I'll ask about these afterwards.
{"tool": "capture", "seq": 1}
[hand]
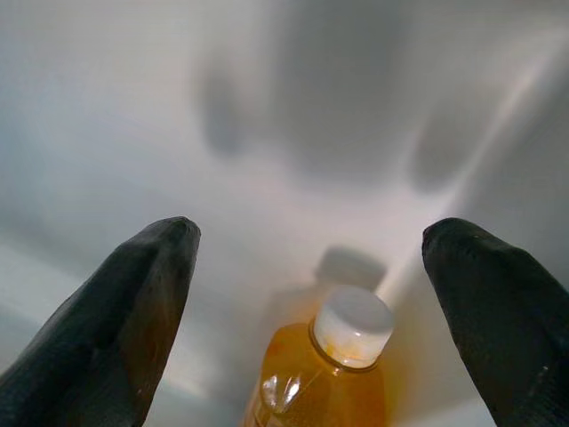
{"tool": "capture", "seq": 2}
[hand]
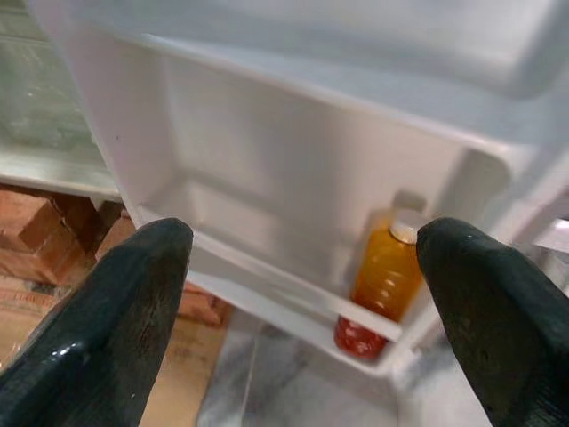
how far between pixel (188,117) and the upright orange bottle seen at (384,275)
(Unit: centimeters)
About 28.3 cm
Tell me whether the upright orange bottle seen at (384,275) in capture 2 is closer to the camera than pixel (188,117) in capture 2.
Yes
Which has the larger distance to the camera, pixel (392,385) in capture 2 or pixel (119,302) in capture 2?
Pixel (392,385) in capture 2
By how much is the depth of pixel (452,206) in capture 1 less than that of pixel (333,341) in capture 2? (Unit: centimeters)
31.0 cm
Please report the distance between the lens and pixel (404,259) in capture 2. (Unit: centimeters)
About 32.4 cm
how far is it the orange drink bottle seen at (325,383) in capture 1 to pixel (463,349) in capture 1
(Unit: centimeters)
About 6.6 cm
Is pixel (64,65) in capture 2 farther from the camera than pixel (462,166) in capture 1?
Yes
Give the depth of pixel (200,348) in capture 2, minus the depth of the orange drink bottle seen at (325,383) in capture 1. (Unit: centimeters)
59.0 cm
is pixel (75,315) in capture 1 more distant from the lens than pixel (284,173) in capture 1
No
